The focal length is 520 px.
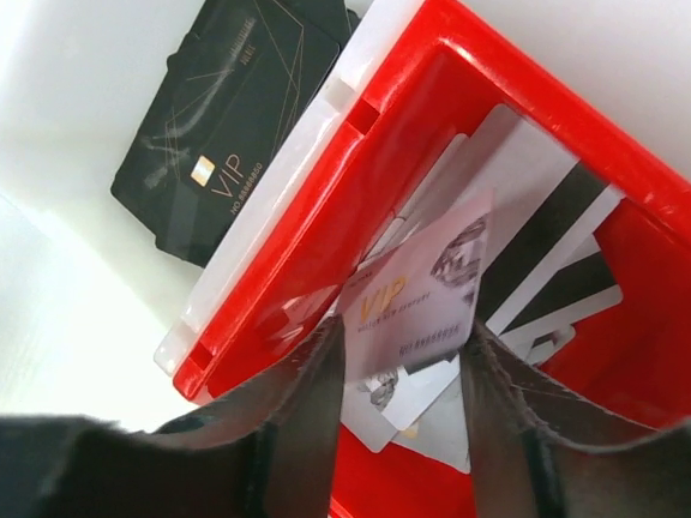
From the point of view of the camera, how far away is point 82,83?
21.3 cm

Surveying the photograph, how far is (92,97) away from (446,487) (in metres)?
0.214

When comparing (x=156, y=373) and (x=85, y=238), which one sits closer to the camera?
(x=85, y=238)

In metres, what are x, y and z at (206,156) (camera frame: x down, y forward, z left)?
(-0.043, 0.228, 0.058)

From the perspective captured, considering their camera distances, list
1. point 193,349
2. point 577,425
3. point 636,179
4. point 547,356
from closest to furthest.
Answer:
point 577,425 → point 636,179 → point 193,349 → point 547,356

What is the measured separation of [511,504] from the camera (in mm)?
75

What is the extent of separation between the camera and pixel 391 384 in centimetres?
20.7

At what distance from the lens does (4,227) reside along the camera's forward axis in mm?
321

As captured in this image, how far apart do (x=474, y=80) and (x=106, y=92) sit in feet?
0.537

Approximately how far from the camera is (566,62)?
18.0 centimetres

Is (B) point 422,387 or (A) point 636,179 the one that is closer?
(A) point 636,179

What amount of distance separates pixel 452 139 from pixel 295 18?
0.256ft

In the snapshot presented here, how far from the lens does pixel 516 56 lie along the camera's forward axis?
0.115 m

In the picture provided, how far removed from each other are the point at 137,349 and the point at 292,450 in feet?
0.760

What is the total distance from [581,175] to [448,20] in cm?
7.7

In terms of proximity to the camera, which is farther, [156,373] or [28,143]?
[156,373]

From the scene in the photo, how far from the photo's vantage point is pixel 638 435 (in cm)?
6.3

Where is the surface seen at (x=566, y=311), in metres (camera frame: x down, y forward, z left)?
(0.019, 0.178, -0.080)

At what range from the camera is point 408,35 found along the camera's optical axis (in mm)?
125

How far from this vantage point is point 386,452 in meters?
0.218

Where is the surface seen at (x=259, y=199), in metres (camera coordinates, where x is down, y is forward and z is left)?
(-0.017, 0.152, 0.024)

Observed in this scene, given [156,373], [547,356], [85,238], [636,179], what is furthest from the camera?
[156,373]

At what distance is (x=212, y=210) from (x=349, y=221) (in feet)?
0.295
